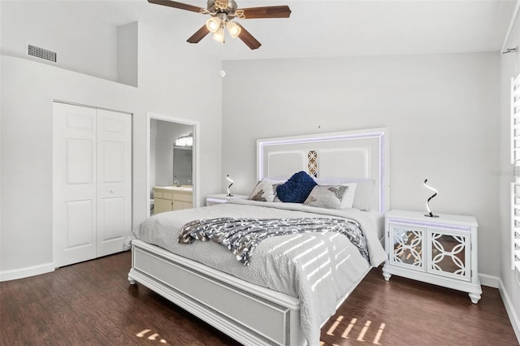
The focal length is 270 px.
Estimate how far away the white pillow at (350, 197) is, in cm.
313.9
